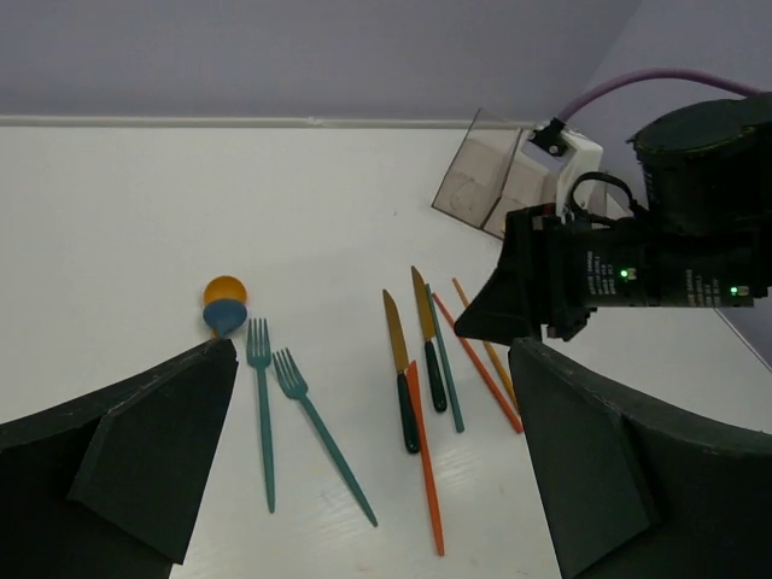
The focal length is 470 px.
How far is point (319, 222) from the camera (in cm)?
59.3
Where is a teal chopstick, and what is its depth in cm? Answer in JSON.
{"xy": [440, 343], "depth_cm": 52.8}
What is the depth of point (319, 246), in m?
0.568
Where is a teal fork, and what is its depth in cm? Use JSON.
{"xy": [293, 385], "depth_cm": 44.5}
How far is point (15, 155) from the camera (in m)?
0.521
